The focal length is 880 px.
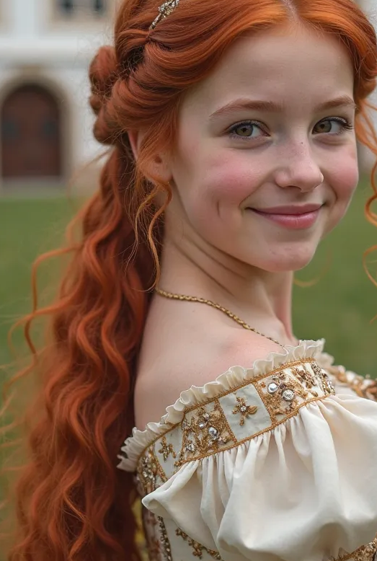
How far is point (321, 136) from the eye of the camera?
1602mm

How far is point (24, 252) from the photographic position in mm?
9383

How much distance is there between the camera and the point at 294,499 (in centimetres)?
134

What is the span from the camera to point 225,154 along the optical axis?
1.54 m

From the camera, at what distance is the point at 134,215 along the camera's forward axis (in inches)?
73.4

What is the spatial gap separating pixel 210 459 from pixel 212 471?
0.07 ft

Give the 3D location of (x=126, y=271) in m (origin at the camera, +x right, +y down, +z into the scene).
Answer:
(-0.13, -0.02, 1.88)

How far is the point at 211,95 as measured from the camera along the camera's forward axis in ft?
5.04

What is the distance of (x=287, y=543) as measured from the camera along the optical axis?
1295mm

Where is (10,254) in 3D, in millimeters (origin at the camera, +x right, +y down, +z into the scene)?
(-1899, -281, 9386)

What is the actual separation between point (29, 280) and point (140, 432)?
615cm

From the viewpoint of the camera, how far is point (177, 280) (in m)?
1.71

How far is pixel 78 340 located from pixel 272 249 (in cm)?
48

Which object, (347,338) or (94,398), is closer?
(94,398)

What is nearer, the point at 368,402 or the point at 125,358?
the point at 368,402

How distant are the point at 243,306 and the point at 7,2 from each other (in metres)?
22.5

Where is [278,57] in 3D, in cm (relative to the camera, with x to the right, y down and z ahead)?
(15, -38, 149)

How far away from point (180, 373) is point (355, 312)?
4.93 metres

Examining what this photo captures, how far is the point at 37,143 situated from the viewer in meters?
23.8

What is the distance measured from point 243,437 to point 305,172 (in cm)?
47

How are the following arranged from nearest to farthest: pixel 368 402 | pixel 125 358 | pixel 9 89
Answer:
pixel 368 402, pixel 125 358, pixel 9 89

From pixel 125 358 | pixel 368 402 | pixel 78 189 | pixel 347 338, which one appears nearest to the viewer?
pixel 368 402

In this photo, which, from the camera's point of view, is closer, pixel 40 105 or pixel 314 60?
pixel 314 60
